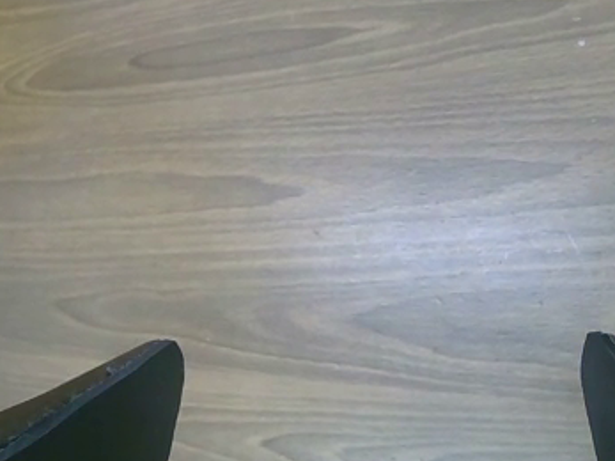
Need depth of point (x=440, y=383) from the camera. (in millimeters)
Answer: 310
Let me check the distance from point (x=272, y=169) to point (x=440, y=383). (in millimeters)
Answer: 142
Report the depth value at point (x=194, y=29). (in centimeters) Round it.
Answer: 41
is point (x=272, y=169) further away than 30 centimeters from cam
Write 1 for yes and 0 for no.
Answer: 1
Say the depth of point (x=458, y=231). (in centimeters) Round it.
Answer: 31
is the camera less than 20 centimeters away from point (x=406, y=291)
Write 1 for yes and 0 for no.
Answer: 0
